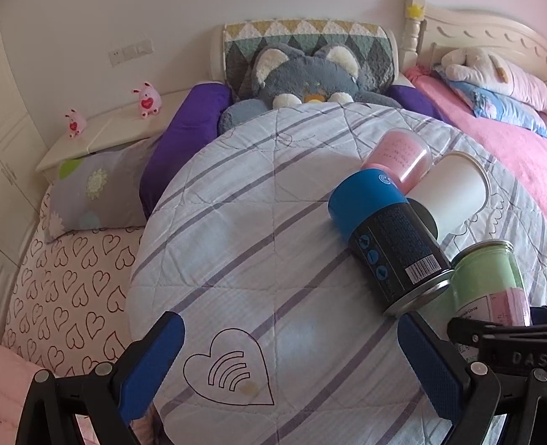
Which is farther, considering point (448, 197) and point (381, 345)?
point (448, 197)

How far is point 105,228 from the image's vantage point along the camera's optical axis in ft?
2.771

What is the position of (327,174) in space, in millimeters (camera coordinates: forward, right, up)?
(291, 61, 55)

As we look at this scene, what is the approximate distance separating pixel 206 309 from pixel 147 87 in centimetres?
111.6

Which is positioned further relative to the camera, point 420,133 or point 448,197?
point 420,133

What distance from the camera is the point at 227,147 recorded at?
0.341 metres

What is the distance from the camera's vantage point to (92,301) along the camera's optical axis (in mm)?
664

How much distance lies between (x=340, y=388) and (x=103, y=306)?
2.572ft

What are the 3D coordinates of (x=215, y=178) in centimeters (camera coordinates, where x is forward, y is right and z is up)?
(29.9, -6.9, 5.3)

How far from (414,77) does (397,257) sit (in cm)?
115.9

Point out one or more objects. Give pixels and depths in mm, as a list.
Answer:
- quilt (220, 232): 247 mm

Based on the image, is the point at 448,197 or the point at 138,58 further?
the point at 138,58

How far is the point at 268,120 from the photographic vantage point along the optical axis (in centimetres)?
37.6

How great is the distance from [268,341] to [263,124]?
0.998 feet

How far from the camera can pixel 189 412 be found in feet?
0.478

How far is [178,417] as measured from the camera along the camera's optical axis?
14.4cm

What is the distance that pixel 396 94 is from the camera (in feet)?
2.609

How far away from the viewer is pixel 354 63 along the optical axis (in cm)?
78.3
